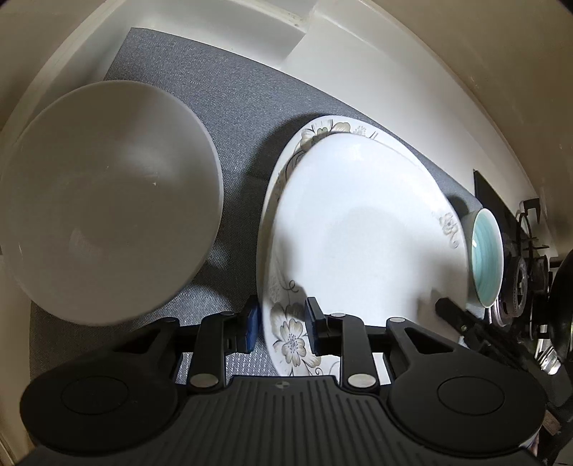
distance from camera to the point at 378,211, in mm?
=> 209 mm
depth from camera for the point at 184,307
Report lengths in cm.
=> 16.1 cm
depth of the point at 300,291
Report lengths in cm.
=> 16.2 cm
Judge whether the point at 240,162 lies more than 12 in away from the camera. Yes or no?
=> No
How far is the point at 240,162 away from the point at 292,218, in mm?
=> 61 mm
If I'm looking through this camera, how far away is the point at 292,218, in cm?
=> 16.4 cm
